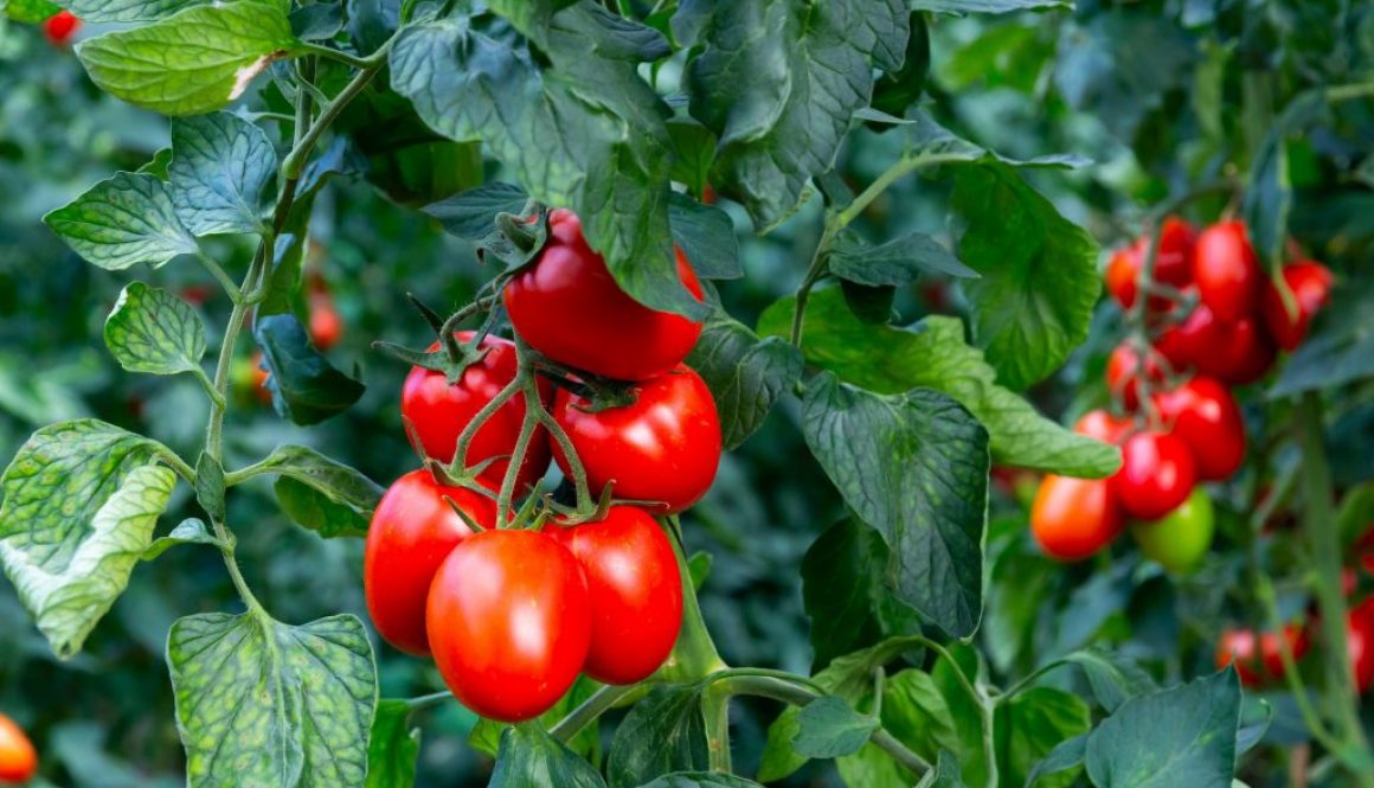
> Could you tell me whether the blurred leaf at (273, 699) would fit into a gap 100 millimetres wide?
A: Yes
B: No
A
> Along its longest axis, how long is the green leaf at (943, 375)?
A: 145 millimetres
B: 472 millimetres
C: 852 millimetres
D: 261 millimetres
A
> What's the depth of the ripe tomato at (594, 311) in this frame?
A: 1117 millimetres
B: 719 millimetres
B
